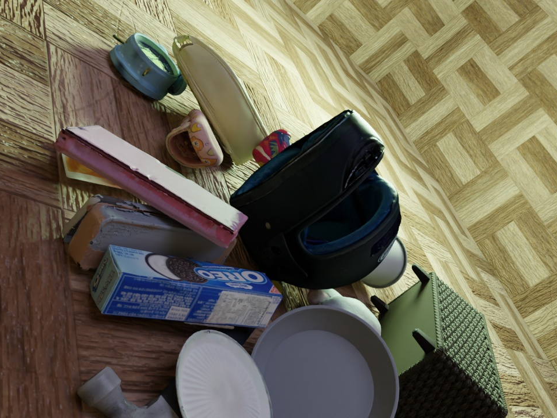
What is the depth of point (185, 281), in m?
0.608
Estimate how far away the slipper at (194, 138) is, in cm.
88.4
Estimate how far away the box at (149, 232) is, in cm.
65.8
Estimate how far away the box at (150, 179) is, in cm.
65.6
